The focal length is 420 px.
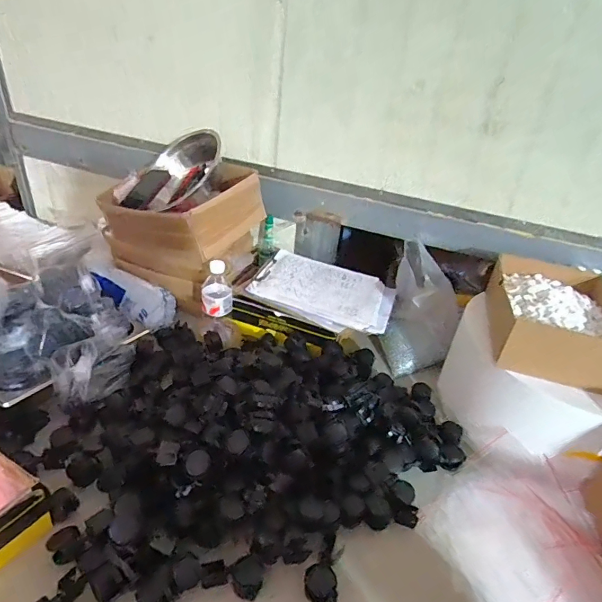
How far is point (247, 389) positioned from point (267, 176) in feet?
2.10

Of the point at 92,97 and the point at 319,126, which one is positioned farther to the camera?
the point at 92,97

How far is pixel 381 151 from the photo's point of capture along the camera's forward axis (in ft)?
3.44

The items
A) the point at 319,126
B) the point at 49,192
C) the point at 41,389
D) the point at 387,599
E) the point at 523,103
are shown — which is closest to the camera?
the point at 387,599

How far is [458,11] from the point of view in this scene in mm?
889

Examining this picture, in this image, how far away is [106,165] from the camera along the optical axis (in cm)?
136.0

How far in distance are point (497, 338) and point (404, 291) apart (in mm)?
294

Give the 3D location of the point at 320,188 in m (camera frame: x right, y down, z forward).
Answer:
(0.051, -0.294, 1.134)

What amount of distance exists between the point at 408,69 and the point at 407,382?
27.54 inches

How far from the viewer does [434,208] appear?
1034 millimetres

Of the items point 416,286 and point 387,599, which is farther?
point 416,286

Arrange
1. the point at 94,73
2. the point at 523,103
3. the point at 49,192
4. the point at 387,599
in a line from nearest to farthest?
the point at 387,599 < the point at 523,103 < the point at 94,73 < the point at 49,192

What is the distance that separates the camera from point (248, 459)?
65.2cm

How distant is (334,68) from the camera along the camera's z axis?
1020 millimetres

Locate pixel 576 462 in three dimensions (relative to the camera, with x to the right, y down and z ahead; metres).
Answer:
(0.466, 0.276, 0.718)

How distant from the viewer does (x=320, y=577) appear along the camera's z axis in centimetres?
58.3

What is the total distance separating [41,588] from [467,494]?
0.67 metres

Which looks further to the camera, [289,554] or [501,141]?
[501,141]

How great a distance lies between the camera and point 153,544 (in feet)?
1.84

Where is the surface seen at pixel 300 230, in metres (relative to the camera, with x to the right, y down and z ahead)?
(-0.001, -0.197, 1.209)

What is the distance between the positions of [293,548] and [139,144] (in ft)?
3.96

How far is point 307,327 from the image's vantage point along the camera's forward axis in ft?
3.28

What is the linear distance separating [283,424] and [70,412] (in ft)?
1.30
